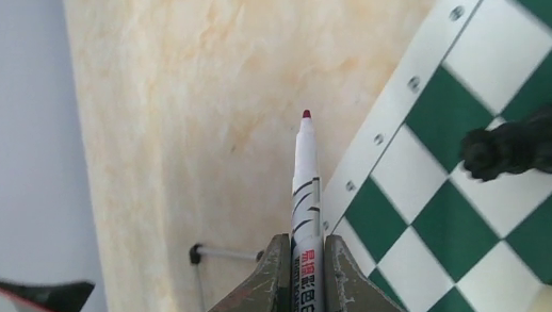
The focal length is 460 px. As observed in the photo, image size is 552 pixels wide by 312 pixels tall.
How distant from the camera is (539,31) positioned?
165mm

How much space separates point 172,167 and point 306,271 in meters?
0.42

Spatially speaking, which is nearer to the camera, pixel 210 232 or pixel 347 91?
pixel 347 91

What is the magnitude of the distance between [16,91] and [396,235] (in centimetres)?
79.7

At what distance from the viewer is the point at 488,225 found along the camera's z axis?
19.2 cm

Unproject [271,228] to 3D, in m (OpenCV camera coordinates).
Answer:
(-0.003, 0.055, 0.349)

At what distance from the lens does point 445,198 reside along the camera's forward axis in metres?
0.21

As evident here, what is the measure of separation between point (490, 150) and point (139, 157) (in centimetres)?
51.3

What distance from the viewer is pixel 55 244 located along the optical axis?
0.89m

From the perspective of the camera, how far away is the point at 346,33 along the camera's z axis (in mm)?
255

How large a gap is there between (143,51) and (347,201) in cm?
34.9

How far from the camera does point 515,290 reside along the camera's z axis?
0.18m

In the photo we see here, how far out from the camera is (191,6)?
0.41 meters

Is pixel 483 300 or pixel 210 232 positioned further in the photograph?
pixel 210 232

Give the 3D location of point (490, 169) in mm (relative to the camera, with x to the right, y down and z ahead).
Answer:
(66, 4, 135)

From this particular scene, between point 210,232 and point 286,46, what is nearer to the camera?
point 286,46

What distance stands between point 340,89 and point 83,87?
2.063ft

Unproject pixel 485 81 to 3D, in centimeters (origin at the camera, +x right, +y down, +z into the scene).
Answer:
(8.8, -3.1, 18.6)

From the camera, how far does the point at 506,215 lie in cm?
18.4

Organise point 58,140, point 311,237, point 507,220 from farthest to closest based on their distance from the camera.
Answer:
point 58,140
point 507,220
point 311,237

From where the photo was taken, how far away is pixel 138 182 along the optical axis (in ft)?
2.00

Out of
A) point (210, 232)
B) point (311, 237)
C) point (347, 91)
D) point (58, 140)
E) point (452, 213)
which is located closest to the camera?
point (311, 237)

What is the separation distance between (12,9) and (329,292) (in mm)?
896
